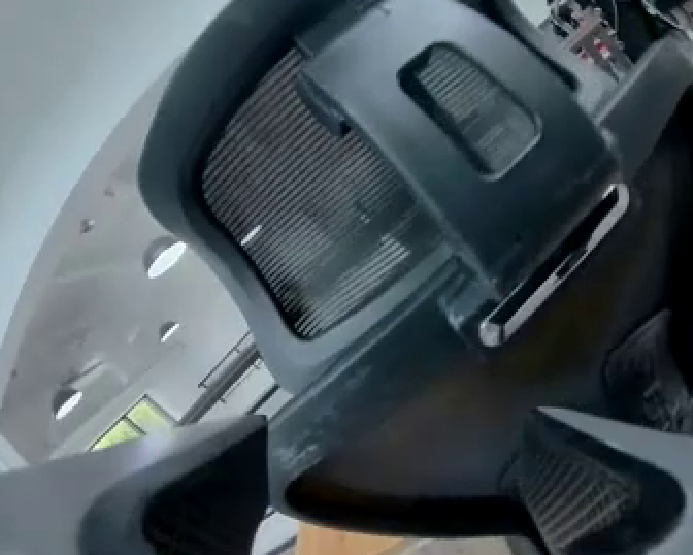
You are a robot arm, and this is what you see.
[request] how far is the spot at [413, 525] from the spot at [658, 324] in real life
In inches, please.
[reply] about 12.8 in
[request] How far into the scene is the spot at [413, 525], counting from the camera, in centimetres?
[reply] about 24.6 cm
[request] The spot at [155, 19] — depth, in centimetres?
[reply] about 108.5 cm
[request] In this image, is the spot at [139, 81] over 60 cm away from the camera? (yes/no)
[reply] yes
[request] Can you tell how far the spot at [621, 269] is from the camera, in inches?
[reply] about 8.1 in
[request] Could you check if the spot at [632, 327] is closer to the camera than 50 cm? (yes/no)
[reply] yes
